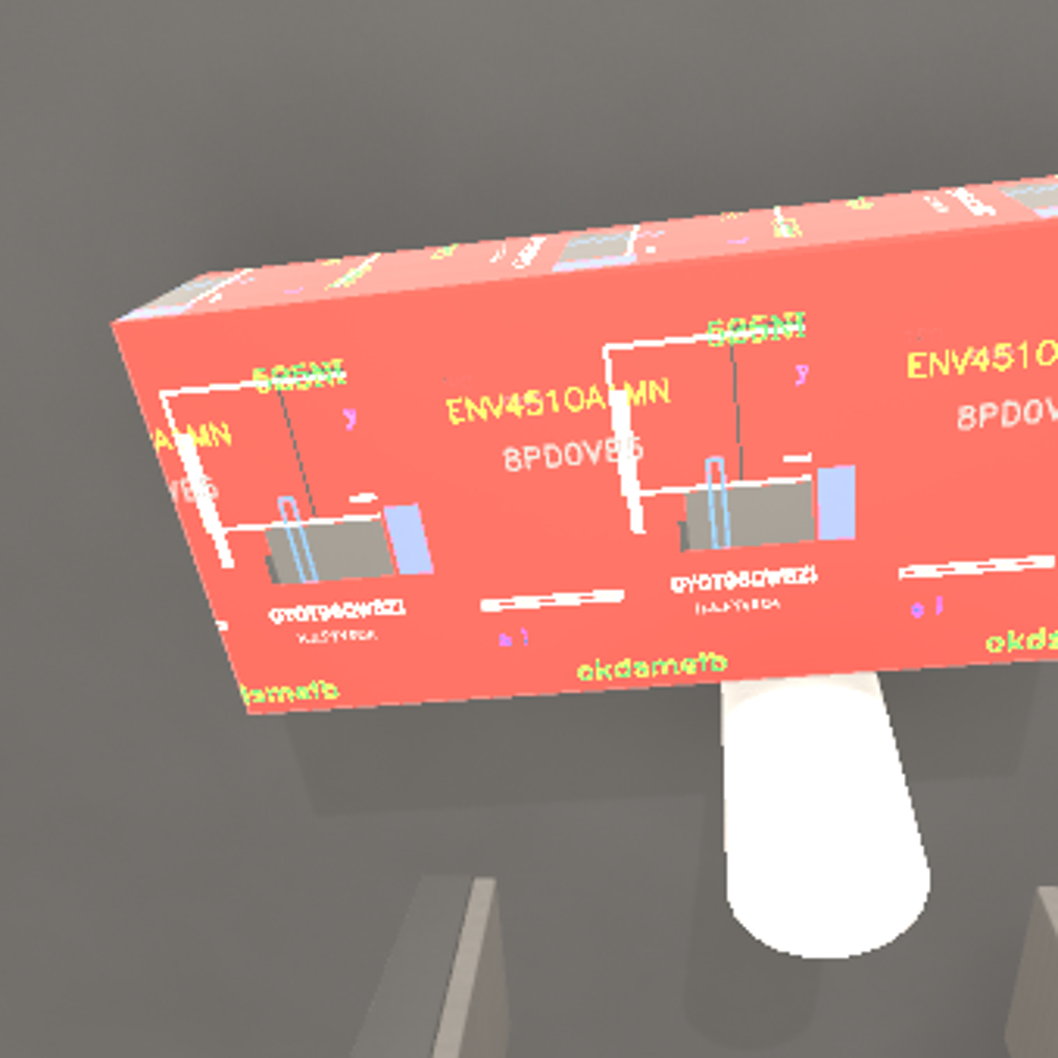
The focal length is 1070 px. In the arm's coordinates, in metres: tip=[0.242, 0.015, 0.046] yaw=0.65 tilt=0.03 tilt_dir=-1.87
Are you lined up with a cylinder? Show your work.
Cylinder: pixel (819, 816)
Where the gripper would land: (739, 639)
Offset right in the picture ≈ 0.012 m
Offset up in the picture ≈ -0.013 m
Picture right, in the arm's axes = (cos(yaw), sin(yaw)) = (cos(0.65), sin(0.65)) = (0.796, 0.605)
Picture up, in the arm's axes = (-sin(yaw), cos(yaw)) = (-0.605, 0.796)
Move = offset right · picture right + offset up · picture up = 0.012 · (0.796, 0.605) + (-0.013) · (-0.605, 0.796) = (0.017, -0.003) m
Target = tip + move = (0.242, 0.015) + (0.017, -0.003) = (0.259, 0.012) m
Distance to move = √(0.017² + (-0.003)²) = 0.017 m
Lined up (within 0.02 m)? 0.017 < 0.02, so yes
